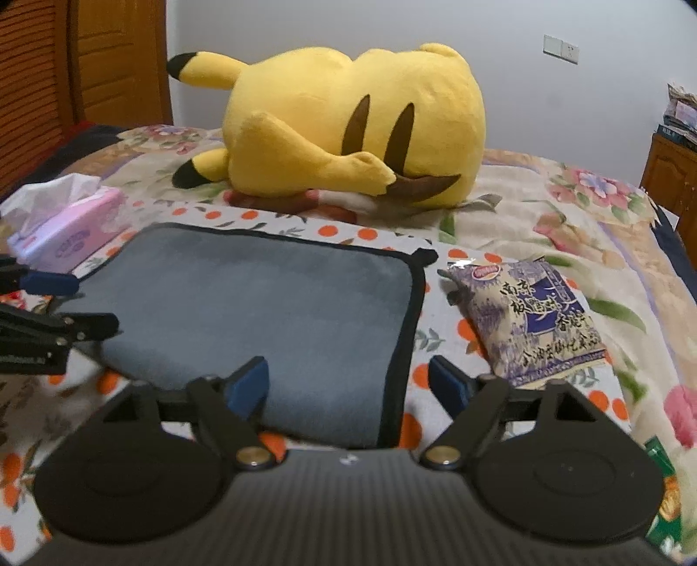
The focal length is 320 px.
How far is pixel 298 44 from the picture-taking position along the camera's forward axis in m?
1.169

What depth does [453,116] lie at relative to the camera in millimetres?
327

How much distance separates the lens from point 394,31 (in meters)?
1.052

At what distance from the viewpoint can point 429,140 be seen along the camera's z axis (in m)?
0.343

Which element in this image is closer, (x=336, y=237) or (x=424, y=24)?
(x=336, y=237)

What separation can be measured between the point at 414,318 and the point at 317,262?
0.099 meters

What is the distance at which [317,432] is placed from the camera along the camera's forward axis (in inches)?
6.14

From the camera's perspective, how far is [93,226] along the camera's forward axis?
0.282 m

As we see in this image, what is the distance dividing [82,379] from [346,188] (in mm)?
332

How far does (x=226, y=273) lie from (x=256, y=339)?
0.088 metres

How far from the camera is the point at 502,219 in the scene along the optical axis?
420 mm

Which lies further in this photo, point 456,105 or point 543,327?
point 456,105

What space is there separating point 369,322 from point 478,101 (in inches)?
12.48

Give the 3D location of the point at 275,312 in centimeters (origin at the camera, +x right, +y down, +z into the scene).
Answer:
(-5.2, 1.9, 22.1)

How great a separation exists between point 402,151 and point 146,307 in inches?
12.45

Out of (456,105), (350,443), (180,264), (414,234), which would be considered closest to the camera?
(350,443)

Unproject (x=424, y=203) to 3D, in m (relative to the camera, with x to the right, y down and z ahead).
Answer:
(0.098, -0.106, 0.405)

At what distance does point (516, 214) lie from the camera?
439 mm

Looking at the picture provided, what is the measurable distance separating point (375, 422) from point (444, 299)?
142 mm

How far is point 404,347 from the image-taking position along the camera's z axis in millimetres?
201

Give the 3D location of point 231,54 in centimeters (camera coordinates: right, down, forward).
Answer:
(-59.7, -116.4, 124.3)

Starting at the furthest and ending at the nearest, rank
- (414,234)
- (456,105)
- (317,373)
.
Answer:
(414,234) → (456,105) → (317,373)
